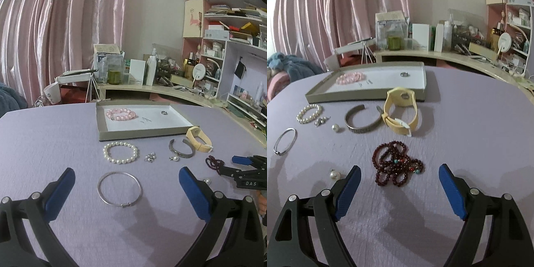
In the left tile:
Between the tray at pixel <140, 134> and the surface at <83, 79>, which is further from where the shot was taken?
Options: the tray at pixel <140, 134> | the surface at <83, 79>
the surface at <83, 79>
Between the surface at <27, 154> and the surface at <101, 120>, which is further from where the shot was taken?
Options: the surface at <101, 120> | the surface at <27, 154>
the surface at <101, 120>
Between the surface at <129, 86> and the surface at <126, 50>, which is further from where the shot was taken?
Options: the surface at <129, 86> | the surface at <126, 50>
the surface at <126, 50>
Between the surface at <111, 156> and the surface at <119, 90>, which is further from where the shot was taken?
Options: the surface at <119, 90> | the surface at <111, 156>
the surface at <119, 90>
